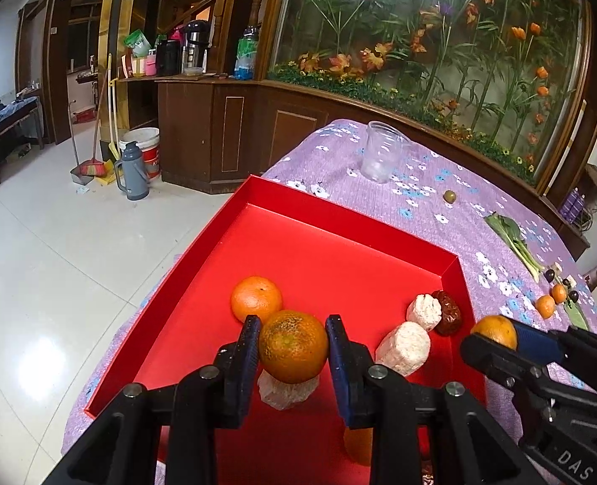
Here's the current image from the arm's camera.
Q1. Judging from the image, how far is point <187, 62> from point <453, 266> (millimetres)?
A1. 1753mm

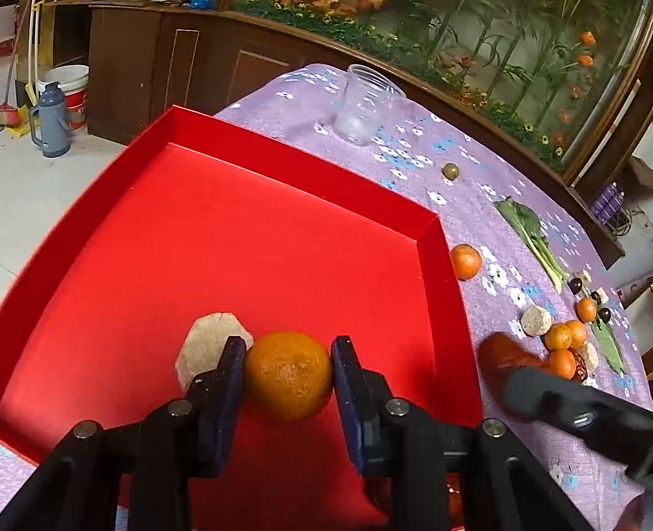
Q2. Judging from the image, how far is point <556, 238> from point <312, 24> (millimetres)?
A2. 1177mm

